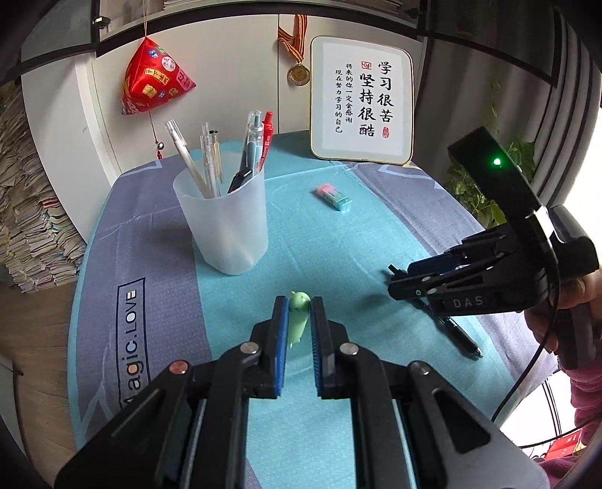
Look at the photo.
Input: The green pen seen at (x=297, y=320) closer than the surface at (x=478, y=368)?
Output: Yes
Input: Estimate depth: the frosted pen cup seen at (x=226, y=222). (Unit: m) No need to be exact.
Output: 0.17 m
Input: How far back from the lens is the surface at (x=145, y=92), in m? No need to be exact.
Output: 0.31 m
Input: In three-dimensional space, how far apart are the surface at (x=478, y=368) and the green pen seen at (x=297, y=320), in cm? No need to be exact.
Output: 19 cm
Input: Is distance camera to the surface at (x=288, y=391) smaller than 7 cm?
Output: No
